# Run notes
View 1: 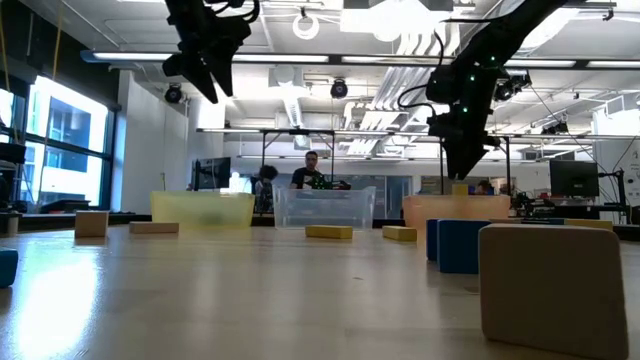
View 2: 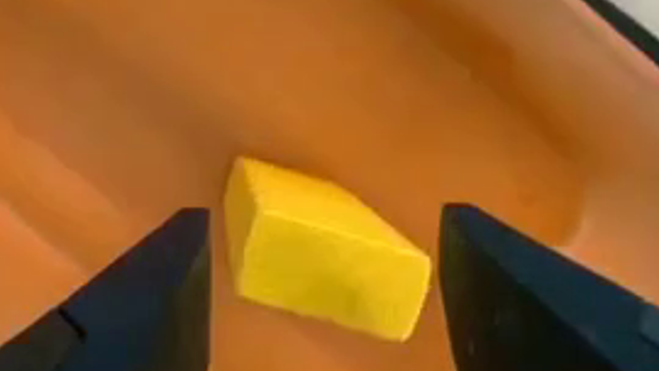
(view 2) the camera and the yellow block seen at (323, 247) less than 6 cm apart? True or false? False.
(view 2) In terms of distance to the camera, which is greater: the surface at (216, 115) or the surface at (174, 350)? surface at (216, 115)
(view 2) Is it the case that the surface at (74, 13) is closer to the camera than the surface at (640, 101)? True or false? False.
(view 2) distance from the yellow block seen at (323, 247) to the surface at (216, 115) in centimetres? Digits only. 9.9
